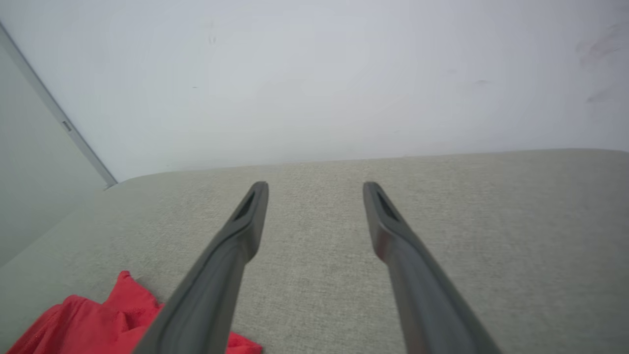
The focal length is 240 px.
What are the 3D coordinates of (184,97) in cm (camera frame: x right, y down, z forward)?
(-35.2, -21.1, 64.7)

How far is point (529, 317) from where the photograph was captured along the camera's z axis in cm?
17.5

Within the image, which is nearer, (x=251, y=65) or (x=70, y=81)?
(x=251, y=65)

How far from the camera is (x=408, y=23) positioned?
0.430m

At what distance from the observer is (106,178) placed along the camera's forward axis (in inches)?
37.57

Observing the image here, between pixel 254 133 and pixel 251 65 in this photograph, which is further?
pixel 254 133

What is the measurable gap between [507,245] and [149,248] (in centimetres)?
44.0

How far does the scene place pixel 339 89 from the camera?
0.526 meters

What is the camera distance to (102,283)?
0.301m

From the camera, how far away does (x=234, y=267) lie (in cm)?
7.0

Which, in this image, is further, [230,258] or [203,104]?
[203,104]

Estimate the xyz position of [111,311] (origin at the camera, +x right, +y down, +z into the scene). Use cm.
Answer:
(-20.1, 13.7, 22.8)

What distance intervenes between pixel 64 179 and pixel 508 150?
1.403 metres

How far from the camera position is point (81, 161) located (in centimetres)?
88.4

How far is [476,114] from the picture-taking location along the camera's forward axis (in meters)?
0.480

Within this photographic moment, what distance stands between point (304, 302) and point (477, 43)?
0.505 m

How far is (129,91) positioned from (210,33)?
0.353 metres

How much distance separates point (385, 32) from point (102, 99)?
0.854 meters

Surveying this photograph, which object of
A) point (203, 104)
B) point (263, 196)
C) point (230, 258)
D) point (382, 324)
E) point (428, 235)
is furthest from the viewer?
point (203, 104)

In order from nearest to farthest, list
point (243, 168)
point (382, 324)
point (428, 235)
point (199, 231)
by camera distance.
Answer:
1. point (382, 324)
2. point (428, 235)
3. point (199, 231)
4. point (243, 168)

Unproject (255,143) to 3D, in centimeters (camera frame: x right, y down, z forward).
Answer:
(-16.2, -8.8, 66.8)

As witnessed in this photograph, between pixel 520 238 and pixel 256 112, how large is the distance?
56.2 centimetres

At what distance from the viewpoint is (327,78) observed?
520 mm
